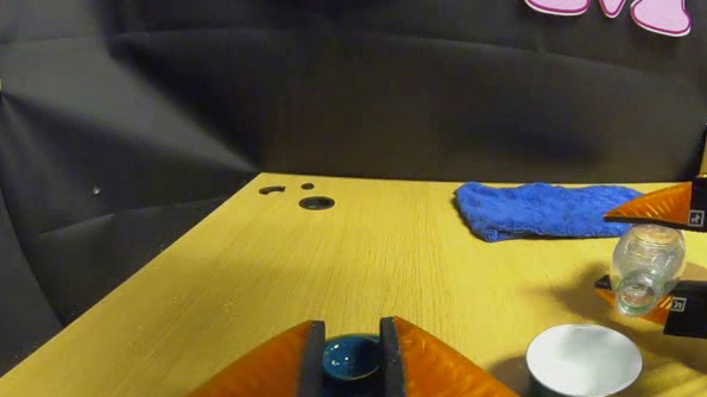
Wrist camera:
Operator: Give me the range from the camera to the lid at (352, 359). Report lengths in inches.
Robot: 4.9 in
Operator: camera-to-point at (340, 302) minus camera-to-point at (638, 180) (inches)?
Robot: -10.3 in
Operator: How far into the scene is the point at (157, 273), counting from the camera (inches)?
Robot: 14.3 in
